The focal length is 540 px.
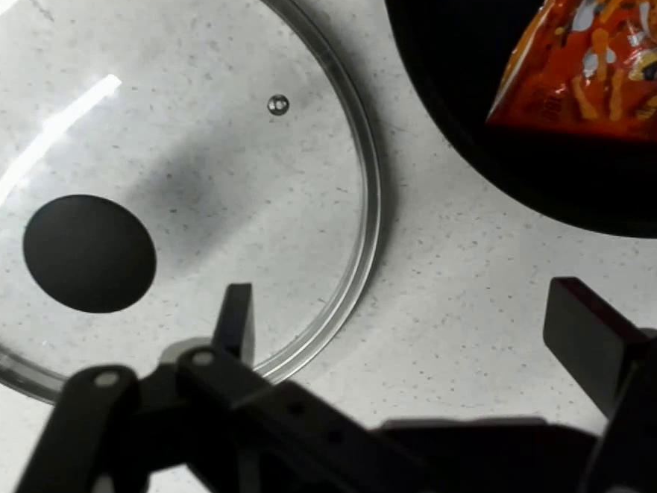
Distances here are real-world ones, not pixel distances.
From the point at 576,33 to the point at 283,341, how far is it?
0.741 ft

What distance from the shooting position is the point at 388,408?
1.212 ft

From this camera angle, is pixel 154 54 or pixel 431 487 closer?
pixel 431 487

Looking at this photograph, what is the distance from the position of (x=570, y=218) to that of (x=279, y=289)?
0.161 m

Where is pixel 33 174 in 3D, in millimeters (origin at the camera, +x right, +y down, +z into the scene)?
(-158, -39, 284)

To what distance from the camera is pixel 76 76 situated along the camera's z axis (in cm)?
26.5

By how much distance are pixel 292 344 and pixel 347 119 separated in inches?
5.60

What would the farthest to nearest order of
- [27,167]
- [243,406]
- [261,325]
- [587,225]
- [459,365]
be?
[459,365], [261,325], [27,167], [587,225], [243,406]

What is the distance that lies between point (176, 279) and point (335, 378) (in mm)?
122

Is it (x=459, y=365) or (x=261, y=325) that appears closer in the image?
(x=261, y=325)

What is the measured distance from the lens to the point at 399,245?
318 mm

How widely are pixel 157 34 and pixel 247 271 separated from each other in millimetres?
136

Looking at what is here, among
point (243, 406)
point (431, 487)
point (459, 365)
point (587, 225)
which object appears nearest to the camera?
point (431, 487)

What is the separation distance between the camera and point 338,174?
11.68 inches

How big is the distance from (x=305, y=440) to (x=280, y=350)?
264 mm

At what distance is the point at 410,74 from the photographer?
0.217m

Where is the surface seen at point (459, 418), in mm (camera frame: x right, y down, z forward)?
(89, 116, 377)

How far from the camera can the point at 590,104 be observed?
0.247 m

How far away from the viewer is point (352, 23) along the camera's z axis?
26.5 centimetres

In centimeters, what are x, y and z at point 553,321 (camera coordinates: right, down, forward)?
(6.4, 2.1, 15.9)

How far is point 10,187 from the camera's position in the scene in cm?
28.6

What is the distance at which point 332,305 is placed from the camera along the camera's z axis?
329 millimetres

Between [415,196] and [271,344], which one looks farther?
[271,344]
